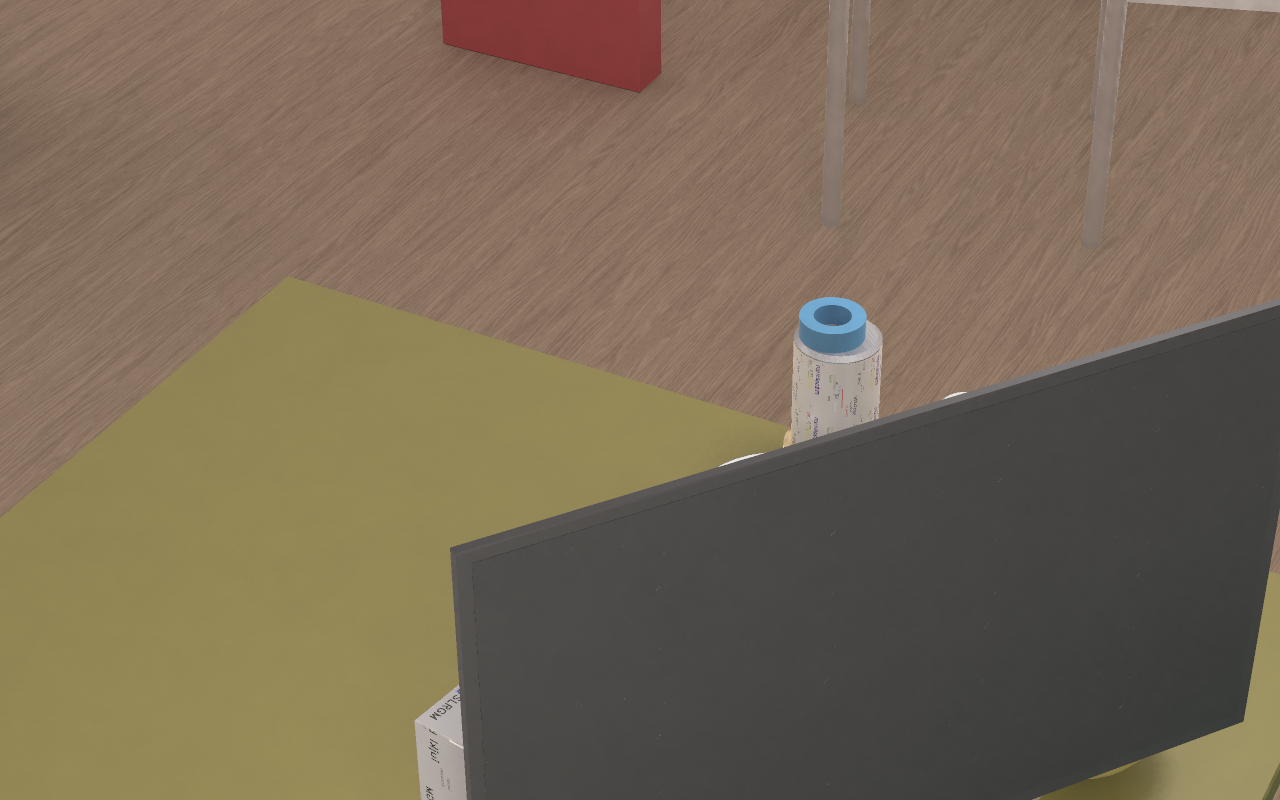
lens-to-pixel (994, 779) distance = 1.71 m.
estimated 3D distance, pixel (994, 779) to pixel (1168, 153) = 2.40 m.
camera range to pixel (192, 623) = 2.07 m.
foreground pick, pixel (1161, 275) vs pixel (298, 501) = Pixel (298, 501).
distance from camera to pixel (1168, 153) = 3.95 m.
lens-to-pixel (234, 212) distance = 3.83 m.
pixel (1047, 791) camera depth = 1.74 m.
